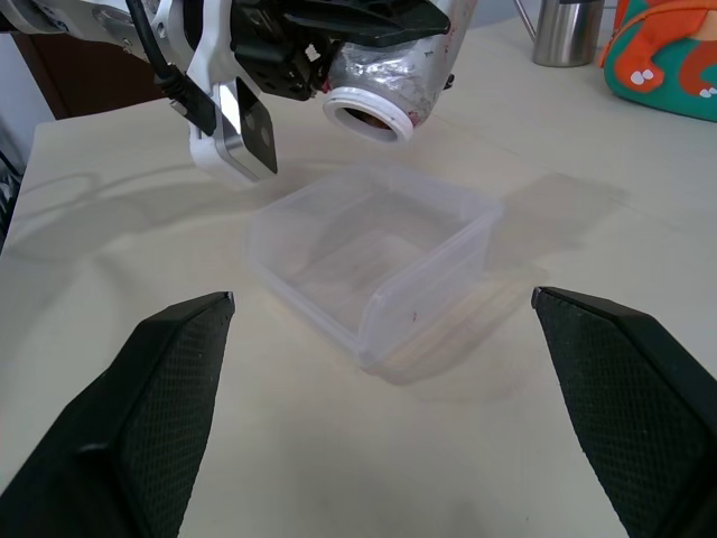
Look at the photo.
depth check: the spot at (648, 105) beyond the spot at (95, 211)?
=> yes
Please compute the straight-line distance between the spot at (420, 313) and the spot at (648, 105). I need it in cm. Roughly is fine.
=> 41
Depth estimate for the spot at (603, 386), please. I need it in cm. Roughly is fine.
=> 8
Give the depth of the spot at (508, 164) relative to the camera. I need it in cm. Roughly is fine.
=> 40
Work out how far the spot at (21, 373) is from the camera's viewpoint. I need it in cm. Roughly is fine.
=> 25
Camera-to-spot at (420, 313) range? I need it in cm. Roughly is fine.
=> 24
